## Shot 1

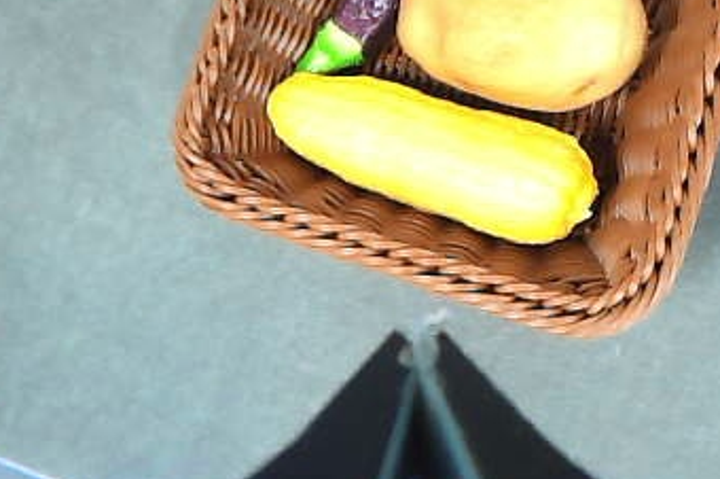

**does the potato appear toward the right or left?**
Right

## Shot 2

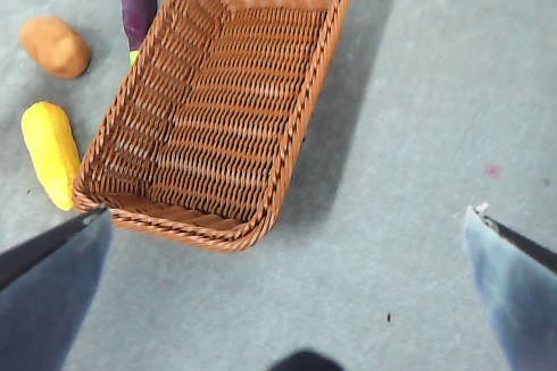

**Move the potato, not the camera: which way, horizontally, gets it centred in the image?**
Right

